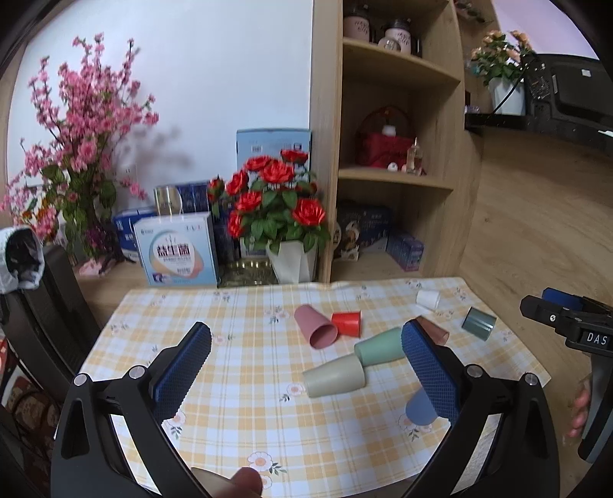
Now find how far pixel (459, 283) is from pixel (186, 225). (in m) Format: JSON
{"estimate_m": 0.975}
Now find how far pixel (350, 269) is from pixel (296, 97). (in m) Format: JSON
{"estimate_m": 0.722}
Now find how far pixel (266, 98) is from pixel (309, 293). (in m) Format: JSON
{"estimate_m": 0.755}
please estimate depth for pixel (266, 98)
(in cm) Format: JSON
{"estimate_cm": 77.7}
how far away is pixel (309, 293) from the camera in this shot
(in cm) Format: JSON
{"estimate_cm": 69.5}
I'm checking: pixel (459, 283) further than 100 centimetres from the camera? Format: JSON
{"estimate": false}
